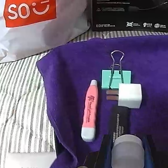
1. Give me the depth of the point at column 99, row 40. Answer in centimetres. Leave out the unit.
25.8
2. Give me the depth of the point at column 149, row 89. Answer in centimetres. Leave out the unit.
22.2
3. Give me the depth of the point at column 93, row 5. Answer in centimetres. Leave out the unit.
29.5
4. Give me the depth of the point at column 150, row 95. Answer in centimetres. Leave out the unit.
21.5
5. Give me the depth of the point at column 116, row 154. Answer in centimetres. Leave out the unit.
9.8
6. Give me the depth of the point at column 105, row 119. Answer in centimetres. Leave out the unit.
20.0
